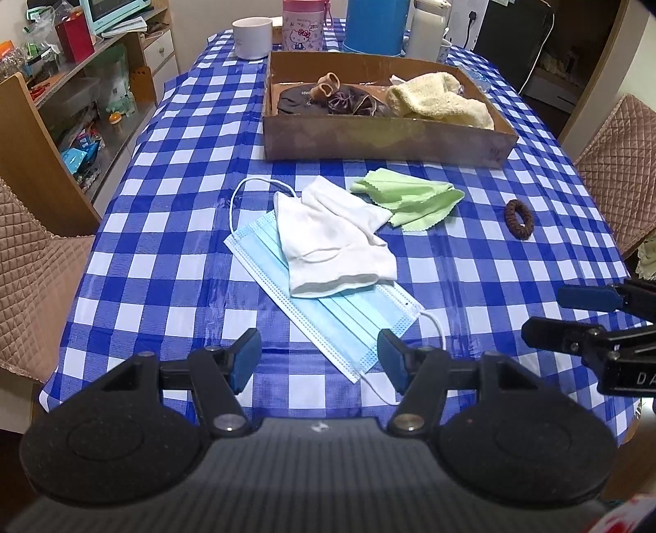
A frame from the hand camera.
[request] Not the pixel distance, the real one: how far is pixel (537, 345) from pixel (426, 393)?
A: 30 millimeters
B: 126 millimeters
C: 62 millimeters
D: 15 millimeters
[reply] B: 126 millimeters
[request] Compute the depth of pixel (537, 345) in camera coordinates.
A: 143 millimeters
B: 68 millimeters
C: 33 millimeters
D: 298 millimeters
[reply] A: 143 millimeters
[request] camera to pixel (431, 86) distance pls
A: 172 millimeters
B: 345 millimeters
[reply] B: 345 millimeters
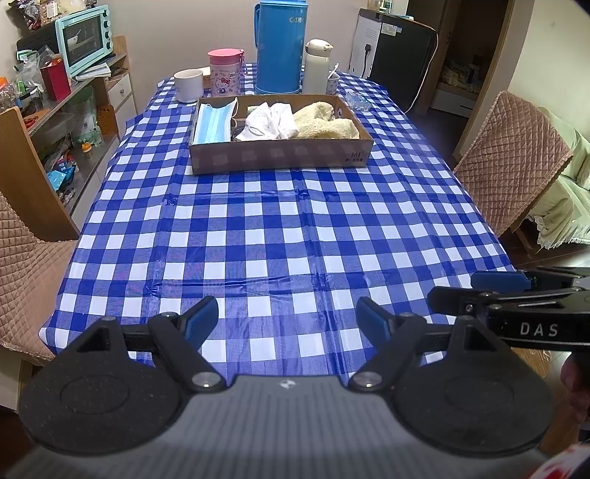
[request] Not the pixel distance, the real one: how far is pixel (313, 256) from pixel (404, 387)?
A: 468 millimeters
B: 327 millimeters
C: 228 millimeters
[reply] B: 327 millimeters
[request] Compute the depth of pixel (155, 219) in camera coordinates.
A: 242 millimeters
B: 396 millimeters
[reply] B: 396 millimeters
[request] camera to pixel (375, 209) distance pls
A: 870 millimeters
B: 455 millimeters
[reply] B: 455 millimeters
